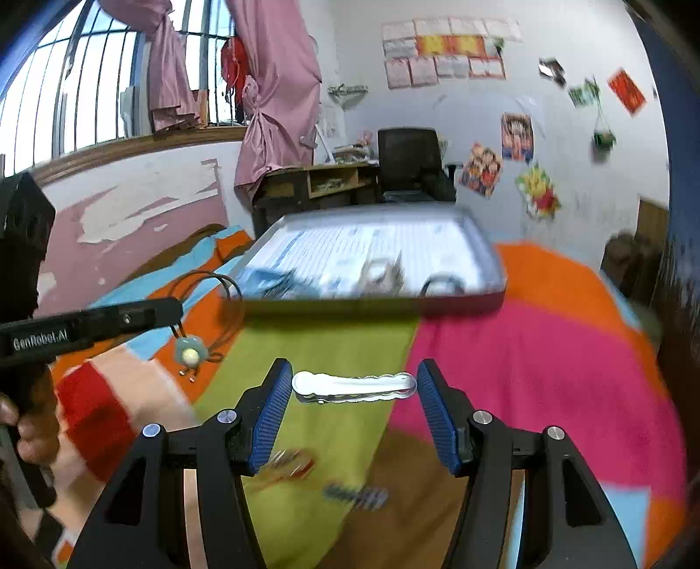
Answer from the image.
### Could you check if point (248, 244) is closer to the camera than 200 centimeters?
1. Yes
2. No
1

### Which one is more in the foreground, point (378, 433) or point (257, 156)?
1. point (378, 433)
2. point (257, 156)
1

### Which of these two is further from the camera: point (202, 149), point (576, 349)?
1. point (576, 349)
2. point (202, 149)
2

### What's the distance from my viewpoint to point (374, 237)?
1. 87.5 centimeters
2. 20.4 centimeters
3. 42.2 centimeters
3

